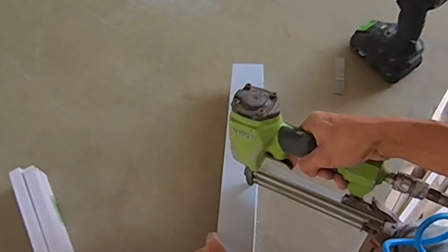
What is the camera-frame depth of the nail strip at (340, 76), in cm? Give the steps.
Opposite edges: (339, 57), (339, 95)
Real size across the line of sight: about 7.2 cm
Size in the image = 95 - 57 = 38 px
Focal length: about 400 px
Distance from the camera = focal length * real size / size in the image = 400 * 7.2 / 38 = 75.8 cm
